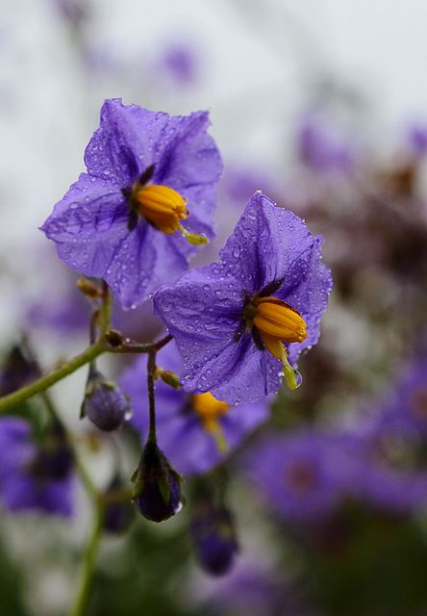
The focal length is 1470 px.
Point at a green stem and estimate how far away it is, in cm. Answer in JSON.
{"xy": [151, 396], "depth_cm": 21.1}
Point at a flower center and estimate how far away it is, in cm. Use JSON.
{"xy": [277, 329], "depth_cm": 21.0}
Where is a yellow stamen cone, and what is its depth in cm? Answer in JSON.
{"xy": [212, 417], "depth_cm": 26.3}
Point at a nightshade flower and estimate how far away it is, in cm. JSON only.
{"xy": [250, 306], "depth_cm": 21.5}
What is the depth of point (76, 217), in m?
0.212
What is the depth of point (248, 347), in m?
0.213
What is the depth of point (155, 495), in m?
0.215
